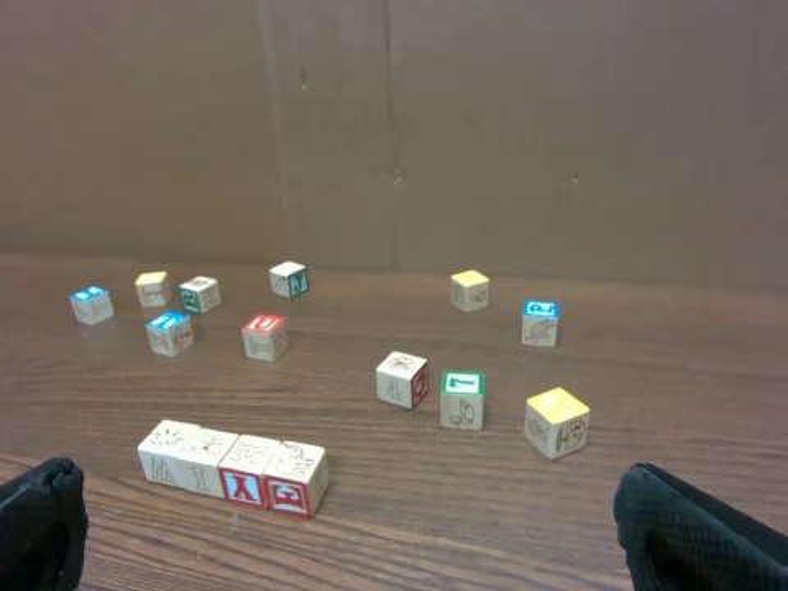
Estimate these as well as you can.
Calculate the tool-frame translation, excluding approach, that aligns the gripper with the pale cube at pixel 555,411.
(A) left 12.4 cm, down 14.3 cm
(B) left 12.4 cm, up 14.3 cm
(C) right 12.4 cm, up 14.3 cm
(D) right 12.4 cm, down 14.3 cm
D
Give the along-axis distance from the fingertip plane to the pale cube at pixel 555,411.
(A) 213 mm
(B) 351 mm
A
